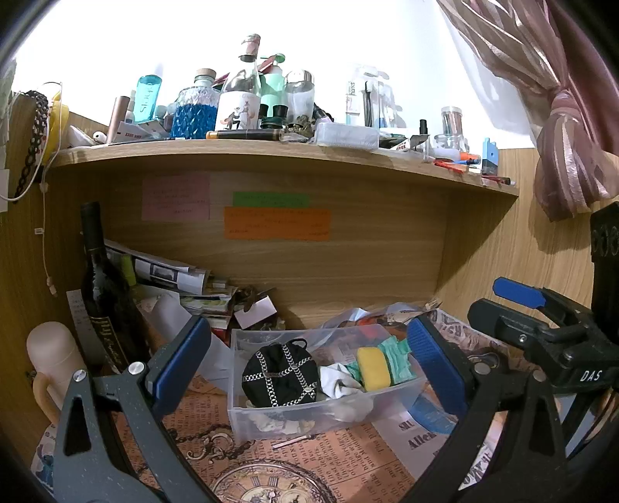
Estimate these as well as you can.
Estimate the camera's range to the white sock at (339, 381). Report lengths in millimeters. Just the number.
269
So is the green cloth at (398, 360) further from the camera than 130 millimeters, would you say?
Yes.
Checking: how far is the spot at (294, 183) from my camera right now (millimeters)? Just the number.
437
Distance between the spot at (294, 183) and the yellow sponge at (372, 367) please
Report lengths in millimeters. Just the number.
341
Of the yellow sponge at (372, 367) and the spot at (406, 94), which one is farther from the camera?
spot at (406, 94)
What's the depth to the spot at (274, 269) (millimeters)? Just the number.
471
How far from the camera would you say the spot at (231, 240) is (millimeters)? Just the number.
438
